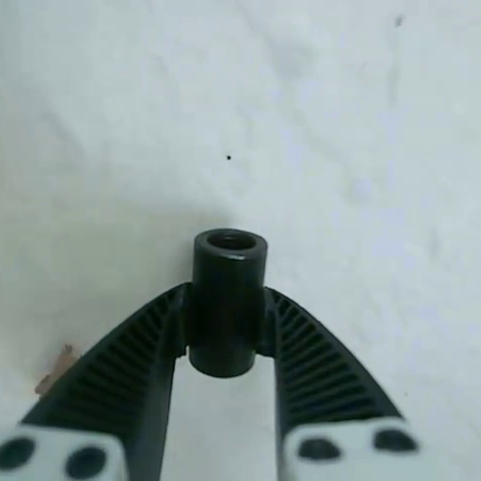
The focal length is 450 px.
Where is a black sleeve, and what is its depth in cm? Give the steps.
Pixel: (227, 291)
Opposite edges: (218, 377), (235, 230)
Size in pixels = √((235 − 218)² + (377 − 230)²) = 148 px
Actual size ≈ 4.0 cm
Distance = focal length × actual size / size in pixels = 450 × 4.0 / 148 = 12.2 cm
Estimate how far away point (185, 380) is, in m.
0.143
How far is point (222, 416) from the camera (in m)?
0.147
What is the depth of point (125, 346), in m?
0.102
